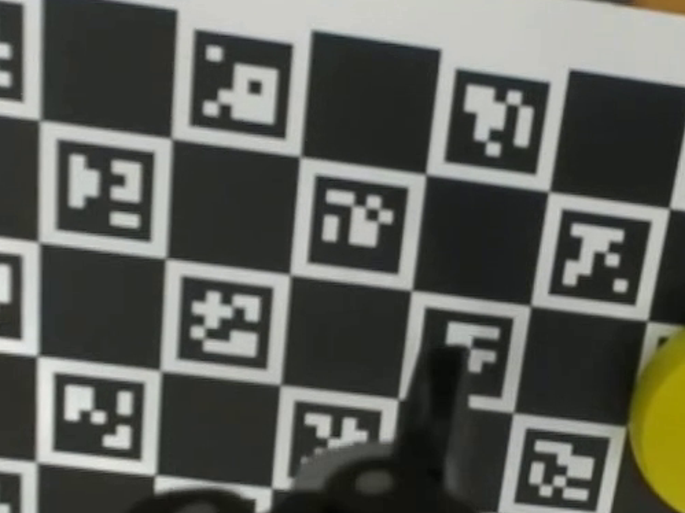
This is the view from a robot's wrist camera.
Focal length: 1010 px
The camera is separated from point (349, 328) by 17.2 centimeters.
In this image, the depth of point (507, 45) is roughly 15.4 centimeters.
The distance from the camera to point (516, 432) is 17.4 centimeters.
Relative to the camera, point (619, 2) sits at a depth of 16.2 centimeters.
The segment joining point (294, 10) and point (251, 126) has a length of 2.0 centimeters.
